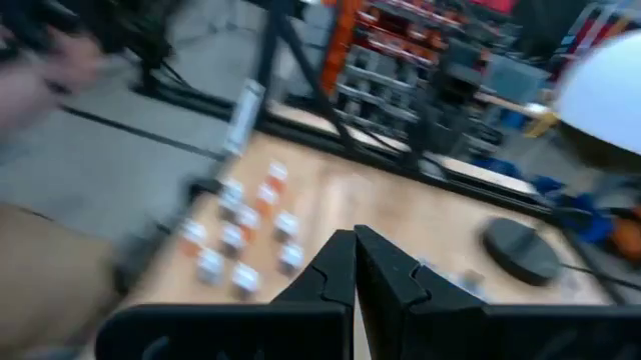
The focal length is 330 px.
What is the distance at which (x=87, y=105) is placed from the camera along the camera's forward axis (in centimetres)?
204.6

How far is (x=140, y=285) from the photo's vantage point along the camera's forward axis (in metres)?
0.346

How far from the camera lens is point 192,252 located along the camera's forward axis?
1.349 feet

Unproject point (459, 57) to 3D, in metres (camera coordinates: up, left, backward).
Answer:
(0.181, -0.200, -0.471)

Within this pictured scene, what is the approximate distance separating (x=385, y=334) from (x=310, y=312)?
4.5cm

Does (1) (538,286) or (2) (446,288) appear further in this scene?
(1) (538,286)

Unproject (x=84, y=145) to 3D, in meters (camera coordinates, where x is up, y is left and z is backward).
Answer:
(0.193, 1.278, -1.728)

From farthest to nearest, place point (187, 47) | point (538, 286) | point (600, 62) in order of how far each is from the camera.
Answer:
point (187, 47)
point (538, 286)
point (600, 62)

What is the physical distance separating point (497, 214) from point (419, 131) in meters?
0.383

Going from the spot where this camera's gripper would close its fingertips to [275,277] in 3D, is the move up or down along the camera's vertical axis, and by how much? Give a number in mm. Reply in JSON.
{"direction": "down", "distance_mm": 105}

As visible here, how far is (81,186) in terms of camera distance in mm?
1490

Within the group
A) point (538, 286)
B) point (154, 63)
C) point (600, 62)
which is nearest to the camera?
point (600, 62)

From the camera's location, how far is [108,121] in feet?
6.478

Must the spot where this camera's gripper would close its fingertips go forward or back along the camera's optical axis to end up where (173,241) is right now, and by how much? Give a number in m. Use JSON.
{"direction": "forward", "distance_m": 0.307}

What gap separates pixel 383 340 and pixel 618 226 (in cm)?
308.0

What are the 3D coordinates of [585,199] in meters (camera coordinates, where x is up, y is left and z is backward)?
(-0.142, -2.047, -2.496)

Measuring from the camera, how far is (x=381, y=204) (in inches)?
24.11

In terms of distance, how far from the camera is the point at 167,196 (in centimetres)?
159.7

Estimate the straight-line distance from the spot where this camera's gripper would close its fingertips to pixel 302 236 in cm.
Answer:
38.8

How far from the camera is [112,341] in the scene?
0.036 meters

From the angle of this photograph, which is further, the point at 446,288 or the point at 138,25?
the point at 138,25

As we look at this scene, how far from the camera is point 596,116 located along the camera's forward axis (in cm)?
42.6

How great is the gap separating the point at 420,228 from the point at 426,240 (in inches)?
1.18

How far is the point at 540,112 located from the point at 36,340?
252.5cm

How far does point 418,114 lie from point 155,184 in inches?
60.68

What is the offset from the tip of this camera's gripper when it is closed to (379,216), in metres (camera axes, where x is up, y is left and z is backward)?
(-0.045, -0.092, -0.473)
